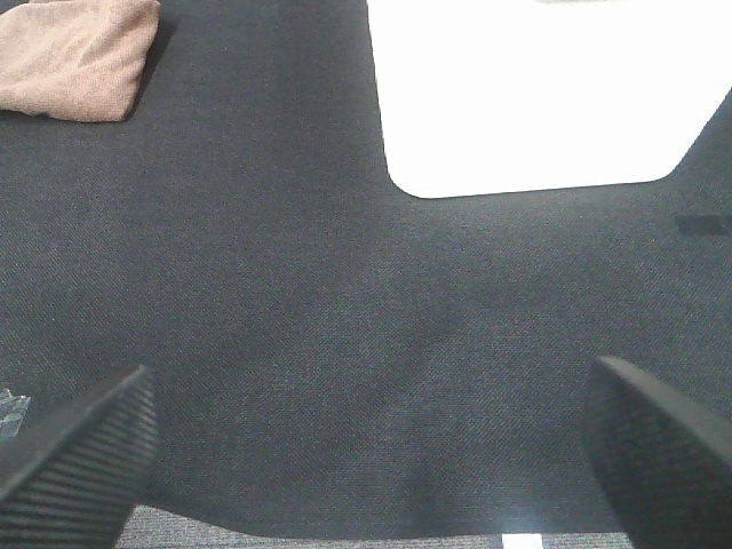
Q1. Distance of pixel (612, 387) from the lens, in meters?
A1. 0.103 meters

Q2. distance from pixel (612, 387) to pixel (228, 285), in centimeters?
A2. 32.2 centimeters

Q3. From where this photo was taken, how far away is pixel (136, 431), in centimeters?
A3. 10.3 centimeters

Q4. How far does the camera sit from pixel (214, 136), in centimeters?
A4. 47.5 centimeters

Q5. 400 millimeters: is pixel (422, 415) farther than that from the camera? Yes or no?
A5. No

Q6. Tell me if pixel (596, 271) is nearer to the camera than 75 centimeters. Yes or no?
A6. Yes

